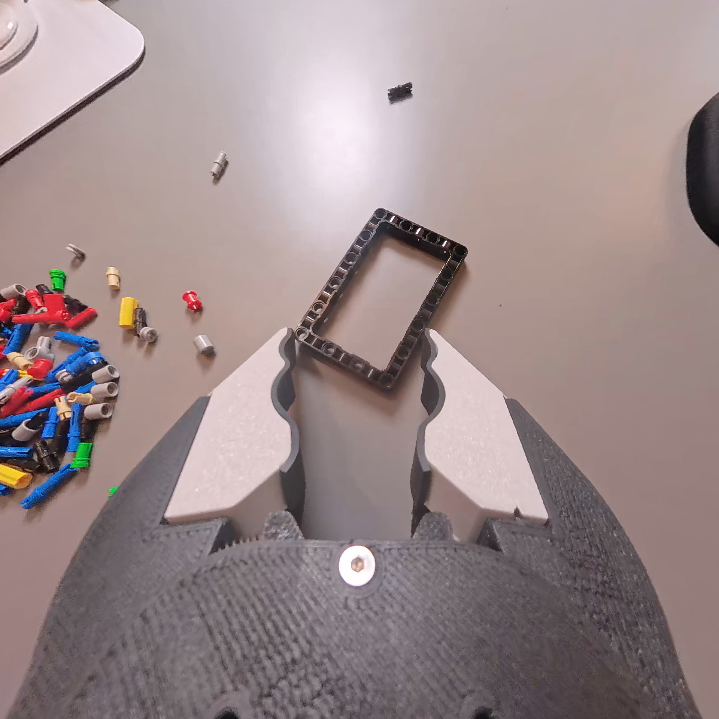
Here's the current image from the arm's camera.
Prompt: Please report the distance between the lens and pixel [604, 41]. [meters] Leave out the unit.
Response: 0.203

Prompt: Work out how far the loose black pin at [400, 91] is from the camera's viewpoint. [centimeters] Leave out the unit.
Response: 19.9

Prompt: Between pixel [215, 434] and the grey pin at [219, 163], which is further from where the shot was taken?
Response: grey pin at [219, 163]

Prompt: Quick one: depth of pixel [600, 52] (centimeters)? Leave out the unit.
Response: 20.0

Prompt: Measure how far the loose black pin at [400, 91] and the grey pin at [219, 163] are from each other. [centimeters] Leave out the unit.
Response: 12.7

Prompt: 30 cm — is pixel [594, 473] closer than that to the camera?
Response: Yes.

